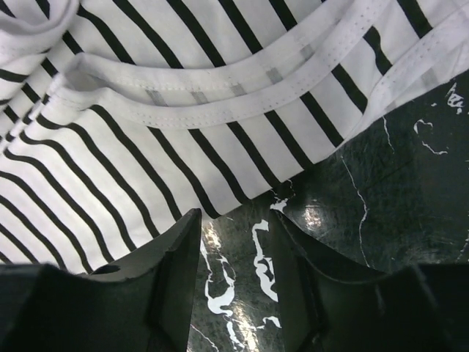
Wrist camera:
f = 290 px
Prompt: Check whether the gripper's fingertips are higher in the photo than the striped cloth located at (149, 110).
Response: No

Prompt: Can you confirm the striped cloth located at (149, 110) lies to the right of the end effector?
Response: No

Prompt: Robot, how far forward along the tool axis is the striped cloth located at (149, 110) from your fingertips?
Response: Approx. 3.9 centimeters

